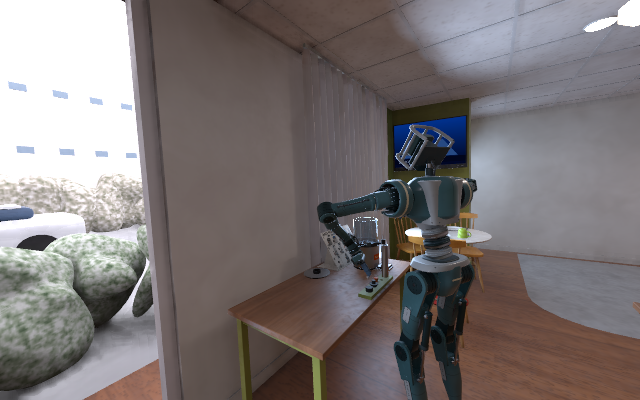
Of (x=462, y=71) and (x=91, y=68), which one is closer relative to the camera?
(x=462, y=71)

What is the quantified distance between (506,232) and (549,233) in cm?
56.3

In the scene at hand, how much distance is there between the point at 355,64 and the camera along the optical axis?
2.200 meters

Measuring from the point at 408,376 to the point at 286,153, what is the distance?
5.110ft

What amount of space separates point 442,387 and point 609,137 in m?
4.478

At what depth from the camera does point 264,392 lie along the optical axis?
159.6cm

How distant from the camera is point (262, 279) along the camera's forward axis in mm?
1672

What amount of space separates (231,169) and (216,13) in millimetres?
889

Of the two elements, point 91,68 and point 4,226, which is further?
point 91,68

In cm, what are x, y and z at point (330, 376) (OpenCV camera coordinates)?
(7.4, 124.6, 170.5)

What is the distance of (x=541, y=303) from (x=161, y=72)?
3.792 m

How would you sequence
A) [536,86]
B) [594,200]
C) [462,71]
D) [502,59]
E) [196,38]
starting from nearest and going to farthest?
[196,38] < [502,59] < [462,71] < [536,86] < [594,200]

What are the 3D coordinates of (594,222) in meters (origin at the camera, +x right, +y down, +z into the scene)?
(4.181, 0.343, 3.679)

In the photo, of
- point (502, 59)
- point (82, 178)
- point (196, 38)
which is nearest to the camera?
point (196, 38)

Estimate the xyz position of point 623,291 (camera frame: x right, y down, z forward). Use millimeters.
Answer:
(3420, 1031, 2722)

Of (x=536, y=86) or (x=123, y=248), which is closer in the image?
(x=123, y=248)

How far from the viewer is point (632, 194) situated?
344.0cm

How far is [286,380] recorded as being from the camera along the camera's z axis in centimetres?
168.6

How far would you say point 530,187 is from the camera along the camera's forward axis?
408.0 centimetres

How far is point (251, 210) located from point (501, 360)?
2.121m

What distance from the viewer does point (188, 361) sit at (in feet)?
4.174

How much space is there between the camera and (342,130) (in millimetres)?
2277

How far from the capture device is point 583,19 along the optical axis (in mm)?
1689
